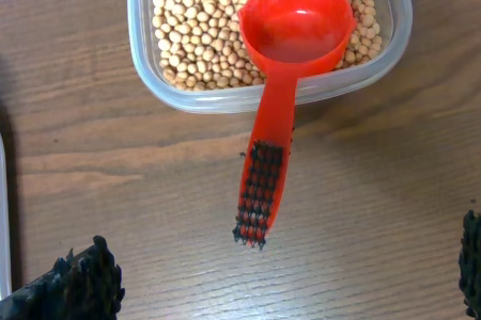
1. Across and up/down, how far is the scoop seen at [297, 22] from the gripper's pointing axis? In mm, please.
right by 12 and up by 47
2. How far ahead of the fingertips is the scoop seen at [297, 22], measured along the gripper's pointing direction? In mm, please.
156
